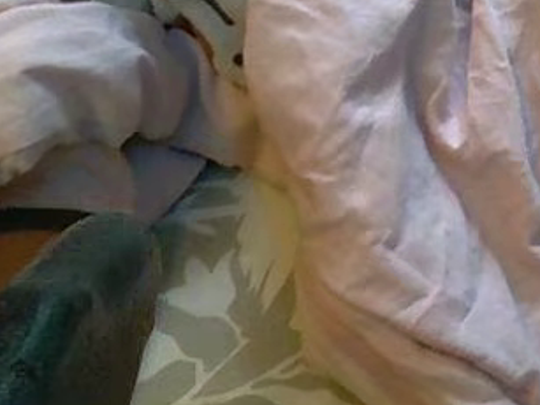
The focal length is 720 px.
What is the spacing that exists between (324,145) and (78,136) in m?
0.090

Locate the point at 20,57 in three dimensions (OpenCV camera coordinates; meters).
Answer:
(-0.083, -0.048, 0.247)

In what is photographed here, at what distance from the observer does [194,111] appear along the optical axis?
321mm

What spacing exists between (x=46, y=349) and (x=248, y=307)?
0.805 ft

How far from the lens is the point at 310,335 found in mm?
265

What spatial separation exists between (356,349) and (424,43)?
0.397ft

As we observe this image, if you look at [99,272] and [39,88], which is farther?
[39,88]

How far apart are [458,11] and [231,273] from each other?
148 millimetres

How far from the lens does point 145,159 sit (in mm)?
317

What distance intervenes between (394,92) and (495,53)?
48mm

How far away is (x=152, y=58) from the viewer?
286mm

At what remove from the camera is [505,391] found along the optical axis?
24.5 centimetres

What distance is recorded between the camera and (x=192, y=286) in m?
0.319

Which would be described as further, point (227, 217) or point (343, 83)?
point (227, 217)

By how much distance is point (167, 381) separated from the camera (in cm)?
30.3

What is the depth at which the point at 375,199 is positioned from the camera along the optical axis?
24.5 cm

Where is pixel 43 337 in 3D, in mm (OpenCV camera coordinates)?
(-21, 13, 68)

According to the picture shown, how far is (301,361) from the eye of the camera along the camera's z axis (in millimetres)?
297

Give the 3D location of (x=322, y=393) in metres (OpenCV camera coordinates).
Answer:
(0.022, 0.080, 0.290)

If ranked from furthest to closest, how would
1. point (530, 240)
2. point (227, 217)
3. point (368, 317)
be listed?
point (227, 217), point (530, 240), point (368, 317)

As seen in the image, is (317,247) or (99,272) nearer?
(99,272)

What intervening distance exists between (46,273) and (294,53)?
188 mm

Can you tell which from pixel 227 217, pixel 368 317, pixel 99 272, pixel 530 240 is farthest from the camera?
pixel 227 217
